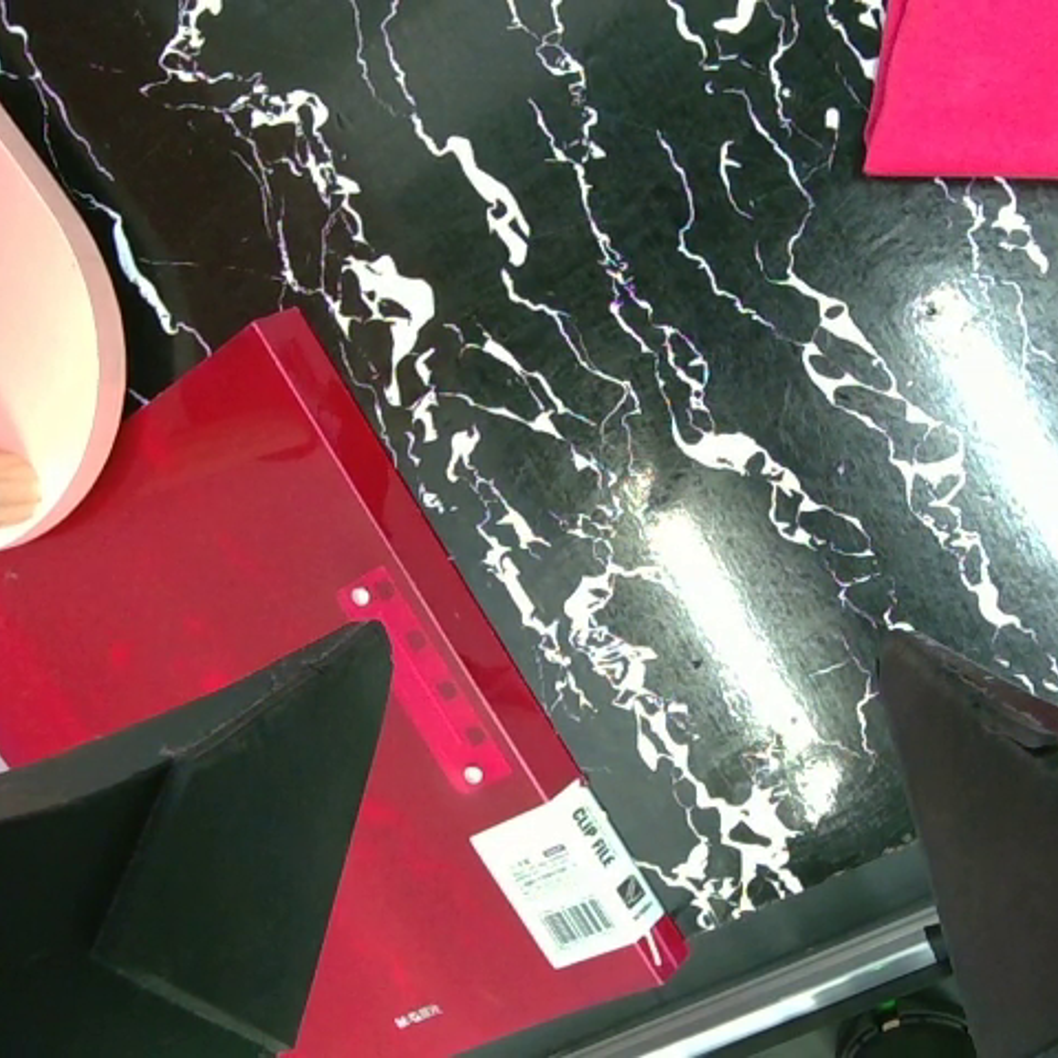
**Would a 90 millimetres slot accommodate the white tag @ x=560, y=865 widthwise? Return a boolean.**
true

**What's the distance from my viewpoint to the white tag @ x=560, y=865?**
14.0 inches.

